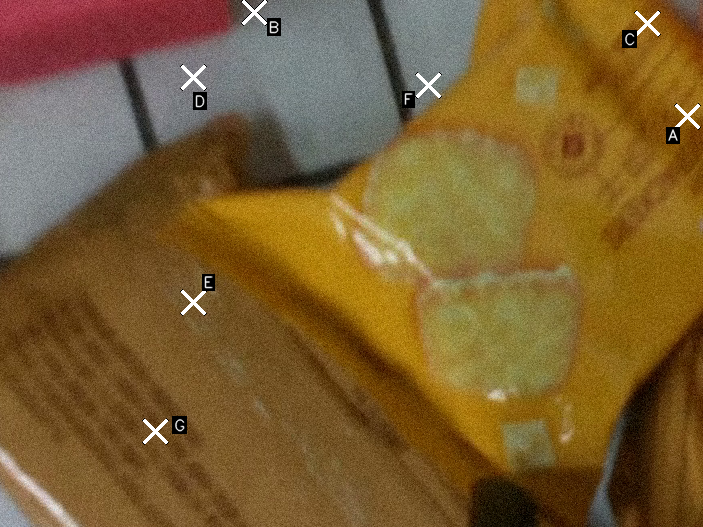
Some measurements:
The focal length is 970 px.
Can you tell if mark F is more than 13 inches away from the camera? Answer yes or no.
no
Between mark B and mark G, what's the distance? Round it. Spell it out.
three inches
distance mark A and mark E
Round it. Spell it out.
three inches
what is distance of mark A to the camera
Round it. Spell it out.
five inches
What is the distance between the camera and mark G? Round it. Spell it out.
six inches
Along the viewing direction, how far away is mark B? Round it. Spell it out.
six inches
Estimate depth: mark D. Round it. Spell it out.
six inches
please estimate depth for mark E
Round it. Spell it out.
six inches
